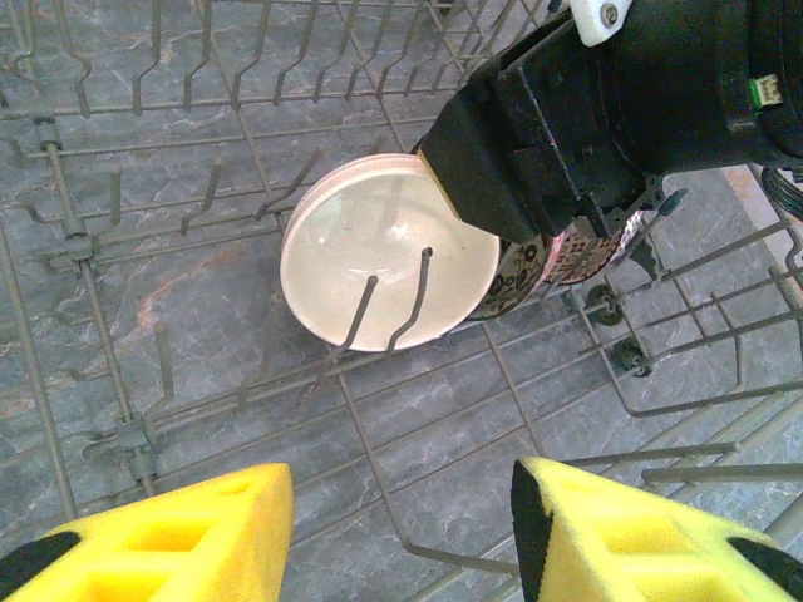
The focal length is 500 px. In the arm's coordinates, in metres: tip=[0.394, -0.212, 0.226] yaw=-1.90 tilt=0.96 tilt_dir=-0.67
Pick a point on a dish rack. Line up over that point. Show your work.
Dish rack: pixel (168, 131)
Going straight down, the gripper lands at: (244, 512)
Offset right in the picture ≈ -0.081 m
Offset up in the picture ≈ 0.240 m
Picture right, in the arm's axes = (cos(yaw), sin(yaw)) = (cos(-1.90), sin(-1.90)) = (-0.323, -0.946)
Picture up, in the arm's axes = (-sin(yaw), cos(yaw)) = (0.946, -0.323)
Move = offset right · picture right + offset up · picture up = -0.081 · (-0.323, -0.946) + 0.240 · (0.946, -0.323) = (0.253, -0.001) m
New position = tip + move = (0.394, -0.212) + (0.253, -0.001) = (0.647, -0.213) m
Length of the move = √(0.253² + (-0.001)²) = 0.253 m
Lined up before the move (within 0.02 m)? 0.253 ≥ 0.02, so no
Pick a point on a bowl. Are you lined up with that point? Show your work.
Bowl: pixel (364, 225)
Going straight down, the gripper lands at: (244, 512)
Offset right in the picture ≈ 0.029 m
Offset up in the picture ≈ 0.131 m
Picture right, in the arm's axes = (cos(yaw), sin(yaw)) = (cos(-1.90), sin(-1.90)) = (-0.323, -0.946)
Picture up, in the arm's axes = (-sin(yaw), cos(yaw)) = (0.946, -0.323)
Move = offset right · picture right + offset up · picture up = 0.029 · (-0.323, -0.946) + 0.131 · (0.946, -0.323) = (0.115, -0.070) m
New position = tip + move = (0.394, -0.212) + (0.115, -0.070) = (0.509, -0.282) m
Length of the move = √(0.115² + (-0.070)²) = 0.135 m
Lined up (within 0.02 m)? 0.135 ≥ 0.02, so no
